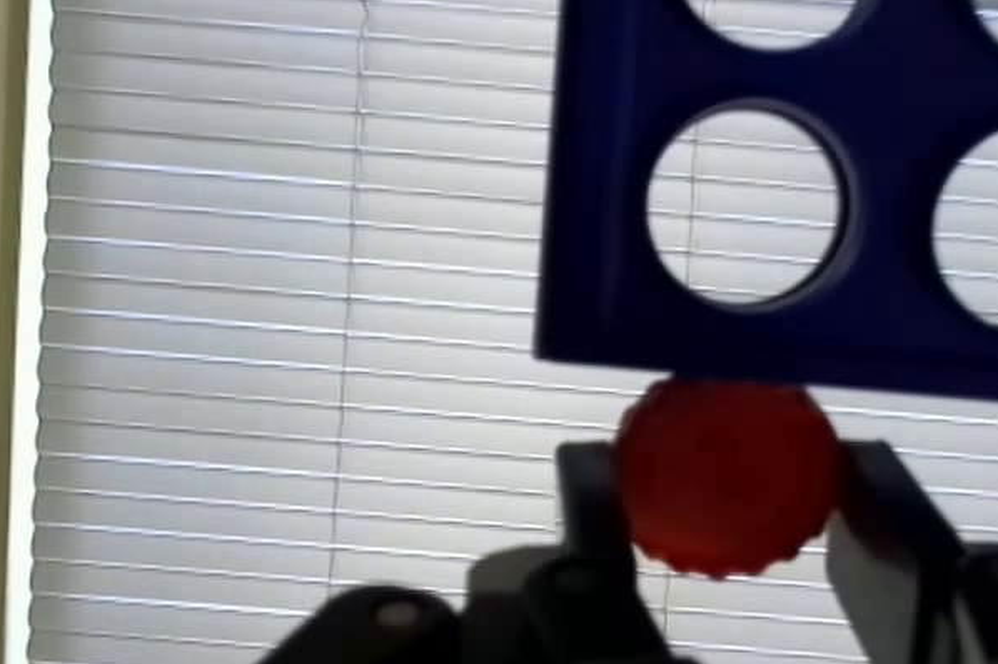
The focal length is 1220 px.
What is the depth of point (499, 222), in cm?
72.6
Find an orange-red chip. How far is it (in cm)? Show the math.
Position in the image: (728, 464)
Edge pixels: (615, 471), (837, 488)
Size in the image = √((837 − 615)² + (488 − 471)²) = 223 px
Real size ≈ 2.9 cm
Depth = focal length × real size / size in the image = 1220 × 2.9 / 223 = 15.9 cm
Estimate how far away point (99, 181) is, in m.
0.73
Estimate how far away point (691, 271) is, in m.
0.73
